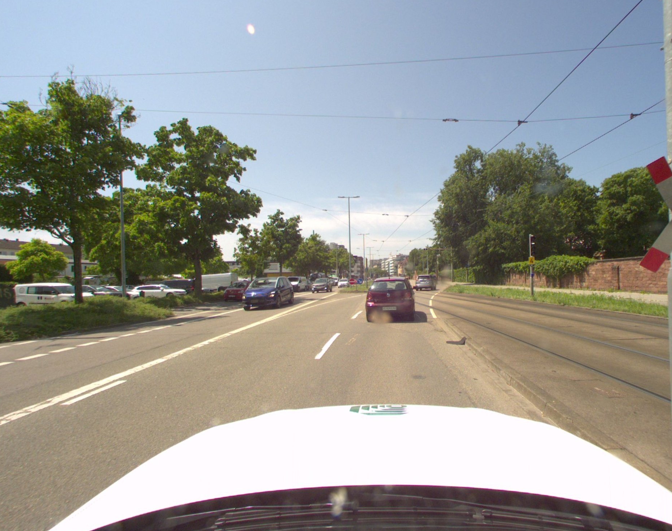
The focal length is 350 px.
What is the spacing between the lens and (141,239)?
2083 cm

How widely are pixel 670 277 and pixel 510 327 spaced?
46.3 feet

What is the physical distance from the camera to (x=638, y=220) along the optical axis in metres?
63.2

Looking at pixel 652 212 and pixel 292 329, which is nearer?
pixel 292 329

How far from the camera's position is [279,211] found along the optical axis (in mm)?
46317

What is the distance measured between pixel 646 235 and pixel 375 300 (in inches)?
2892

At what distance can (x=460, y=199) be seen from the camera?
44.0m

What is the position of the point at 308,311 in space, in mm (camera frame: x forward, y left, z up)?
(16097, 1164, -2059)

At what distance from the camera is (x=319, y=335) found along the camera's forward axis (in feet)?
30.3

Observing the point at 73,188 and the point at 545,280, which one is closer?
the point at 73,188

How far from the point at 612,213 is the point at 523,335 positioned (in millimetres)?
76201

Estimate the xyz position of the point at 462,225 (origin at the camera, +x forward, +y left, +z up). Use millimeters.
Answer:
(46574, -17454, 5455)

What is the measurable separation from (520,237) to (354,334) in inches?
1374

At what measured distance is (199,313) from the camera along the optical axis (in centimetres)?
1905

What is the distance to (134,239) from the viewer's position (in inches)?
802

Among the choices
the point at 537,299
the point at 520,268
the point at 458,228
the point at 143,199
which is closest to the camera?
the point at 537,299

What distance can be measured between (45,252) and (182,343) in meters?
44.0

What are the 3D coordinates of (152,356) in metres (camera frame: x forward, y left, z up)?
(7.47, 3.63, -1.82)

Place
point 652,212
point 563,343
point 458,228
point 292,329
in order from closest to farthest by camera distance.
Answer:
point 563,343 → point 292,329 → point 458,228 → point 652,212

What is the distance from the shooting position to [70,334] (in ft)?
41.4

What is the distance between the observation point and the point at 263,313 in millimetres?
15597

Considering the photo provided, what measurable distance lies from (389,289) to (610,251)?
7396cm

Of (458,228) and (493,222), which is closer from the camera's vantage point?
(493,222)
